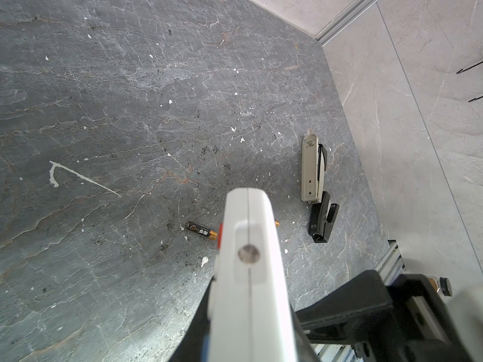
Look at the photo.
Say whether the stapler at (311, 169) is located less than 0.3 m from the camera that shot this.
no
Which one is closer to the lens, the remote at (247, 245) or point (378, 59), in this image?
The remote at (247, 245) is closest.
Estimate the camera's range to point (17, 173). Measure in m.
0.188 m, roughly.
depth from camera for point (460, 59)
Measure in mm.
Somewhere near 509 mm.
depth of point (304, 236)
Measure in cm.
It's 41.0 cm away.
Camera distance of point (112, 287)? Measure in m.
I'd say 0.212 m.
